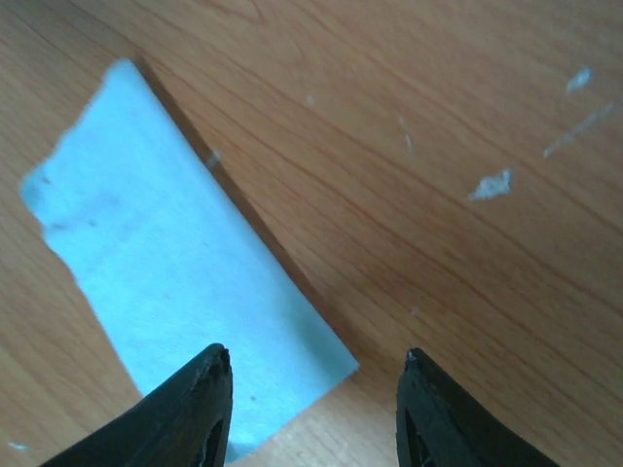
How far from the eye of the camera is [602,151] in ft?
0.35

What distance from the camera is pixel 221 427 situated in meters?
0.09

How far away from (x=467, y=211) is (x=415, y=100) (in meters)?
0.04

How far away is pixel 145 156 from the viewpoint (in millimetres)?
143

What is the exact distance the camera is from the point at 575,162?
10.7 cm

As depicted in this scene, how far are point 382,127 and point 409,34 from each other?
3.2 centimetres

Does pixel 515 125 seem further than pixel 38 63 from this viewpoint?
No

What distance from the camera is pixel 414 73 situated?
12.1 centimetres

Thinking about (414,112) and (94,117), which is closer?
(414,112)

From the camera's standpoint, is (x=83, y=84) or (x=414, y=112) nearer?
(x=414, y=112)

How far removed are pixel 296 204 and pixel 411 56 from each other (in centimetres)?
6.1

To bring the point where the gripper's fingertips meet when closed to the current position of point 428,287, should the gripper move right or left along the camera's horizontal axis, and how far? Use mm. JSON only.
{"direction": "right", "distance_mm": 34}

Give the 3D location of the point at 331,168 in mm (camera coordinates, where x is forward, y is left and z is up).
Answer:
(126, -7, 21)

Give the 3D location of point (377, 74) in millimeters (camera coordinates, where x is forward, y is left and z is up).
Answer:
(125, -22, 52)

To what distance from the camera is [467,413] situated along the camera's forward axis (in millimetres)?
63

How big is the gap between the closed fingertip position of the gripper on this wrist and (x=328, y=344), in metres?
0.02

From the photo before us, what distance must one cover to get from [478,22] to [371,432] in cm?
13.1

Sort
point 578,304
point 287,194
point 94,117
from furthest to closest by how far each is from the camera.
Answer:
point 94,117 → point 287,194 → point 578,304

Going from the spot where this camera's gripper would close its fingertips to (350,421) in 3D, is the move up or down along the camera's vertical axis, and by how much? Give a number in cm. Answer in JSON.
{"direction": "down", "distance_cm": 2.7}

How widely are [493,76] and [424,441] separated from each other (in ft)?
0.34

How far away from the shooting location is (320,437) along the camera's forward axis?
0.12 meters

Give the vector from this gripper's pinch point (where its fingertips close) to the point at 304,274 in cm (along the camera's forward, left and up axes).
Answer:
(3.1, 0.4, 1.8)

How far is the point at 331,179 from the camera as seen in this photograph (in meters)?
0.13

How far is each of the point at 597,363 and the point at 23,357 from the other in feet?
0.67

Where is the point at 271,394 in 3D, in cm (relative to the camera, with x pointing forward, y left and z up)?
(12.4, 1.3, -5.3)

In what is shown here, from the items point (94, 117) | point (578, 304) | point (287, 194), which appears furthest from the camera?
point (94, 117)

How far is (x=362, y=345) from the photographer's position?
0.12 meters
